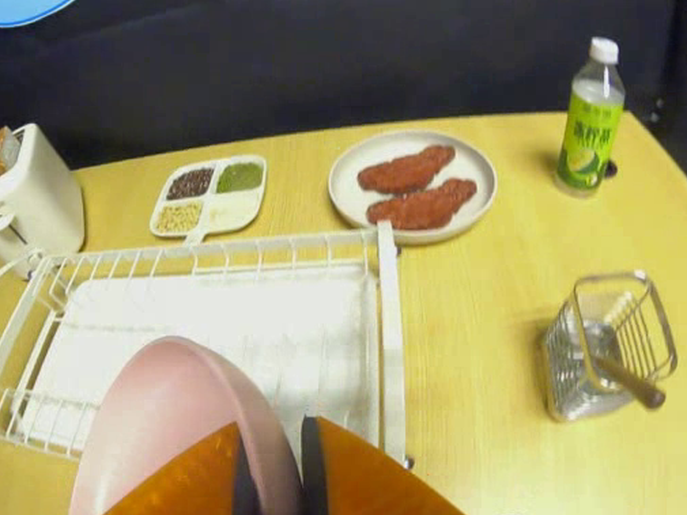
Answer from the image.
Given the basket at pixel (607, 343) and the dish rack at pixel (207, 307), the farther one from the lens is the dish rack.
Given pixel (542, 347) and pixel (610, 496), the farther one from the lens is pixel (542, 347).
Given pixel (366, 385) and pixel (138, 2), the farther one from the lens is pixel (138, 2).
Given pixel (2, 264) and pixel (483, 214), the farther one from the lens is pixel (2, 264).
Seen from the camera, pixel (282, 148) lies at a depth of 0.671 m.
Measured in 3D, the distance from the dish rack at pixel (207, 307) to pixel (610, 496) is 0.438 m.
